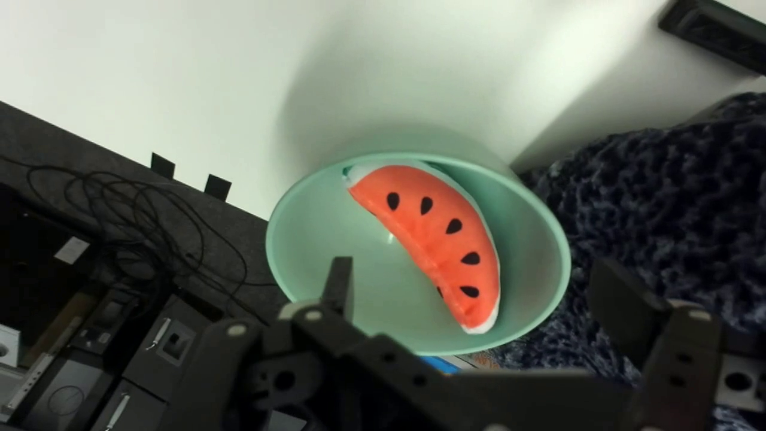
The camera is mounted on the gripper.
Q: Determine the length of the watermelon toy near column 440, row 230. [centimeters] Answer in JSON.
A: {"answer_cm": 11}
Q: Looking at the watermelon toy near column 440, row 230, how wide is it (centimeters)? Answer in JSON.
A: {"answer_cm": 5}
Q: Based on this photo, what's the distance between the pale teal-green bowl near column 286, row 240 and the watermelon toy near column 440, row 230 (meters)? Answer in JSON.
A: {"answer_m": 0.09}
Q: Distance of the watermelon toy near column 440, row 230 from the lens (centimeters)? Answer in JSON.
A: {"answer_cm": 26}
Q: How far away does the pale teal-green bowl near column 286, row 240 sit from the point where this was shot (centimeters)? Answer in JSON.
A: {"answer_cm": 25}
